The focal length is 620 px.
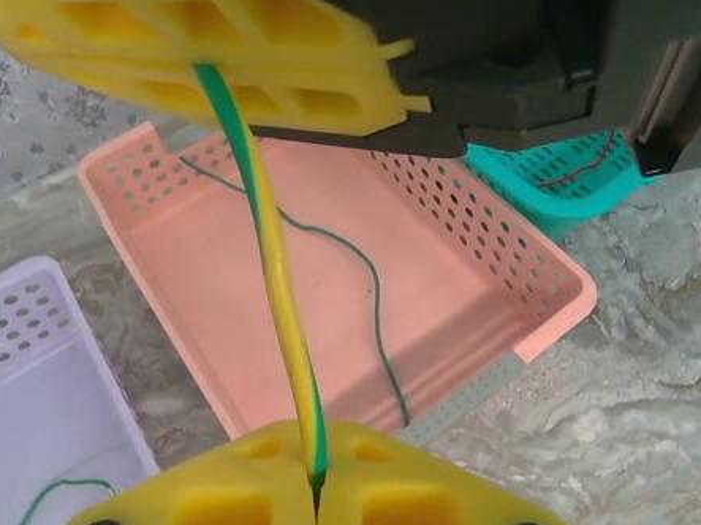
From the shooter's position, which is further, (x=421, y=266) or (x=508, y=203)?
(x=421, y=266)

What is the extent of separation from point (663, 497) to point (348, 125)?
0.37 meters

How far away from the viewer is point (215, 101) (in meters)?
0.07

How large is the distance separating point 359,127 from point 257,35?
2.4 cm

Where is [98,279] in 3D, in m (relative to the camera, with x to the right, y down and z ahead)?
(-0.196, 0.013, 0.473)

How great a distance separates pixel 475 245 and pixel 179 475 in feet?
1.24

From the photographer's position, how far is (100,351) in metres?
0.35

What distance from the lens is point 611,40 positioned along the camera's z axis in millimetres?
57

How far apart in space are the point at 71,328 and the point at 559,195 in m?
0.38

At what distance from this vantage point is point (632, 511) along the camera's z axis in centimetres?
36.6

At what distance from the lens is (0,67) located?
465 mm

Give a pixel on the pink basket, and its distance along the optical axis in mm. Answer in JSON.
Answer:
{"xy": [488, 242], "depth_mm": 418}

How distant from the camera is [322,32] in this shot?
0.199 feet

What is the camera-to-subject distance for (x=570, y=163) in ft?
1.63

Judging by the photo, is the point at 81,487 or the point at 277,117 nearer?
the point at 277,117

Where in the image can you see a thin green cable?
(377,321)

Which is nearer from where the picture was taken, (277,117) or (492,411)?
(277,117)

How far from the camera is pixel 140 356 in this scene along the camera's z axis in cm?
43.5

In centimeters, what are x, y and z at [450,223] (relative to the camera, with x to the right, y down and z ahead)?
(7.0, -2.8, 44.6)
